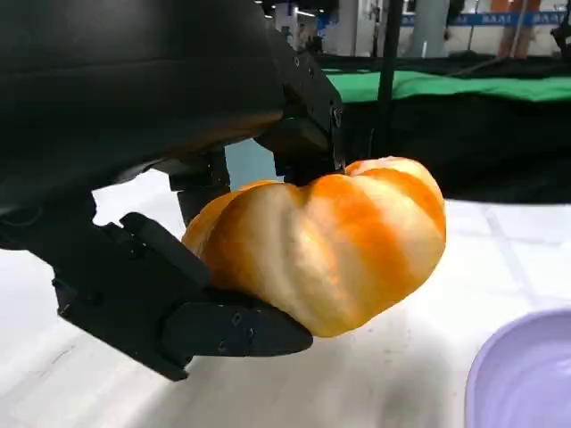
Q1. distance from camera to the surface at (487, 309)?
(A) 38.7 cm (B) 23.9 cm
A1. (B)

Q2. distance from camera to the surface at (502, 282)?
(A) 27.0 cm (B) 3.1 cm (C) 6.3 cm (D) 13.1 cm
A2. (A)

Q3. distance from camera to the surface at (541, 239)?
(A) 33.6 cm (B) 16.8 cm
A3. (A)

